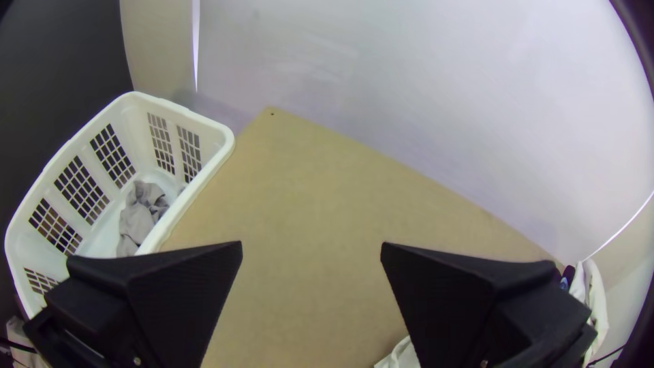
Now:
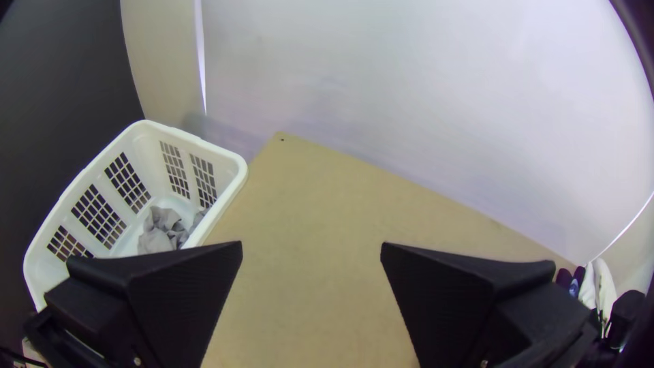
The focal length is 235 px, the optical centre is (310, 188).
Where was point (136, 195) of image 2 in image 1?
[121, 169]
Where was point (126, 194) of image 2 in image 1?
[110, 168]
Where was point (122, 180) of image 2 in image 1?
[107, 152]
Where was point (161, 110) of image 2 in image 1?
[151, 82]
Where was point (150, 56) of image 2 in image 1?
[144, 31]
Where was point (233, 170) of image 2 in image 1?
[219, 141]
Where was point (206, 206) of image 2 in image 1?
[189, 182]
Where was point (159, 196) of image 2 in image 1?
[144, 171]
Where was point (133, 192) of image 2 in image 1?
[117, 166]
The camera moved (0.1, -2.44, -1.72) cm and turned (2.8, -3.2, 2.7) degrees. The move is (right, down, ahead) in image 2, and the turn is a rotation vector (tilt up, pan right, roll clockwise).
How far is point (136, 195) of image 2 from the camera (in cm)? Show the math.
Match in image 1: (121, 169)
Lens distortion: too large to triangulate
Estimated depth ≈ 56.4 cm
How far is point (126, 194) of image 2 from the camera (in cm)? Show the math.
Match in image 1: (110, 168)
Lens distortion: too large to triangulate
Estimated depth ≈ 52.7 cm
